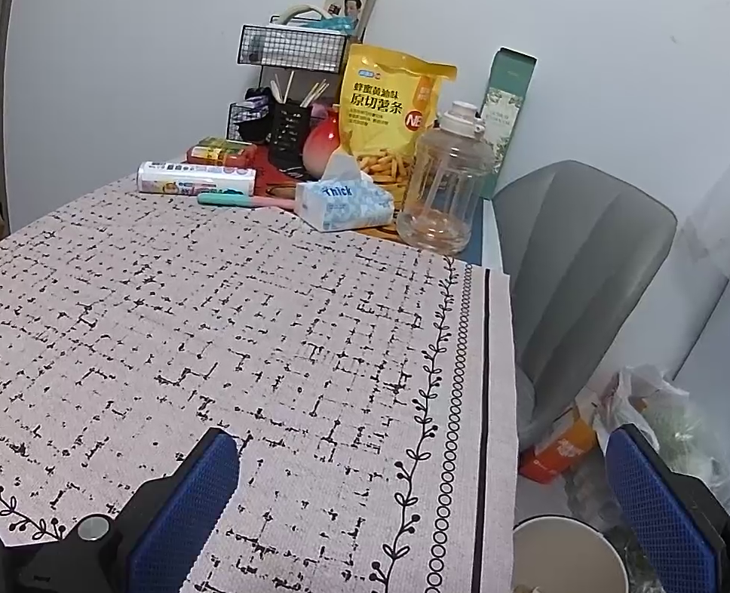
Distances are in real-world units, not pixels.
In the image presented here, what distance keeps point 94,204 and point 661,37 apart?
1229 mm

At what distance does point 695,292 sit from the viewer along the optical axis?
106.6 centimetres

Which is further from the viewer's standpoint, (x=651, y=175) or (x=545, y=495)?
(x=545, y=495)

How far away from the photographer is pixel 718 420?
912mm

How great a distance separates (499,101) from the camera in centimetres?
93.0

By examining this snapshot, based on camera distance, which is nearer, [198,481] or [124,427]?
[198,481]

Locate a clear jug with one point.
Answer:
(448, 188)

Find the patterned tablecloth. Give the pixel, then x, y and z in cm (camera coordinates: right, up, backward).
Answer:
(209, 333), at (-15.4, -3.5, -44.0)

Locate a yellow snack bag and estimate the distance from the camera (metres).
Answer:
[395, 112], 0.796 metres

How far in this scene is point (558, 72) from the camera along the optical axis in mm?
927

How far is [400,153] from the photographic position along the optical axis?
820 millimetres

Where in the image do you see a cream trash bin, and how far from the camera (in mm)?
[577, 560], 666 mm

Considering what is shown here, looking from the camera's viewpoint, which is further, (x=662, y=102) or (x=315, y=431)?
(x=662, y=102)

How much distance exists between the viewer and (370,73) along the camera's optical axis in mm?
777

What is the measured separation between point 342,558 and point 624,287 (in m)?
0.668

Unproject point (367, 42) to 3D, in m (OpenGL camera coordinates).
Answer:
(-0.008, 0.614, -1.007)

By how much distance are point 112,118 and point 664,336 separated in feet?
6.015

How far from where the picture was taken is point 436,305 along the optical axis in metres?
0.573

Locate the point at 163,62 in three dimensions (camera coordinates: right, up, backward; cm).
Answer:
(-60.6, 67.4, -114.0)

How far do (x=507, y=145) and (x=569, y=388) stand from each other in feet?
1.806

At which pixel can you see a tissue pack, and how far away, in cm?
[345,203], 68.2 cm

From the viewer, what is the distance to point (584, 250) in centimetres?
89.5
